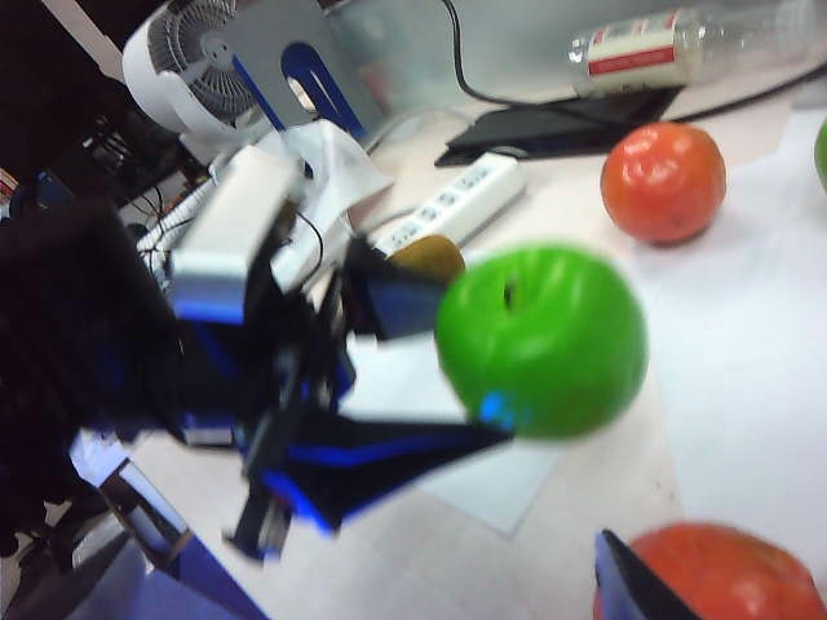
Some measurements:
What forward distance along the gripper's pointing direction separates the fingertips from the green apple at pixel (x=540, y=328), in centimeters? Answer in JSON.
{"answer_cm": 10.5}
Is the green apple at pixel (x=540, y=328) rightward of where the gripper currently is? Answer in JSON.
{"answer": true}
